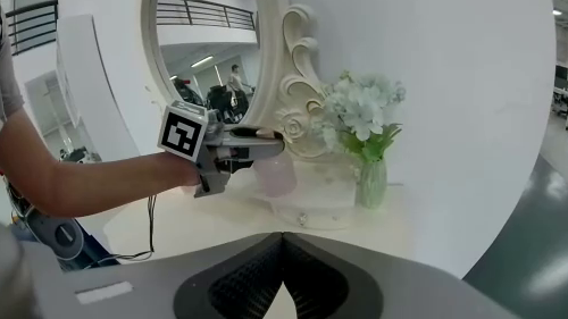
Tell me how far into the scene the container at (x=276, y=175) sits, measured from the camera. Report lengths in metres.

Approximately 0.294m.

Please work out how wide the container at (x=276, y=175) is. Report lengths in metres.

About 0.068m.

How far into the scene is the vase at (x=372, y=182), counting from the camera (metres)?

0.309m from the camera.

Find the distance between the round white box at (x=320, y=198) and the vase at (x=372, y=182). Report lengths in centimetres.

Roughly 10.5cm in a straight line.

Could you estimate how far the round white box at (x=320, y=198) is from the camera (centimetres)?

Approximately 32.5cm.

